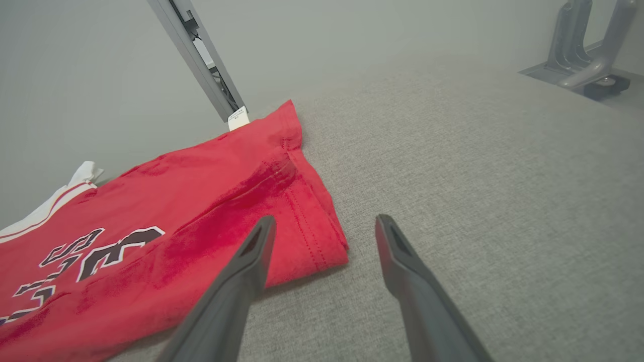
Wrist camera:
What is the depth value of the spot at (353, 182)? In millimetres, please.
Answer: 187 millimetres
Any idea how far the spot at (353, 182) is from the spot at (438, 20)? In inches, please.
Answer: 26.1 inches
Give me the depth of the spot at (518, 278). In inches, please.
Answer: 4.7 inches
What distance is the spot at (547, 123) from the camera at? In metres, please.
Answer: 0.184 metres
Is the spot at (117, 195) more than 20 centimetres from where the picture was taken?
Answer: yep
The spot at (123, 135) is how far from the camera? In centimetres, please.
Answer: 60.1 centimetres
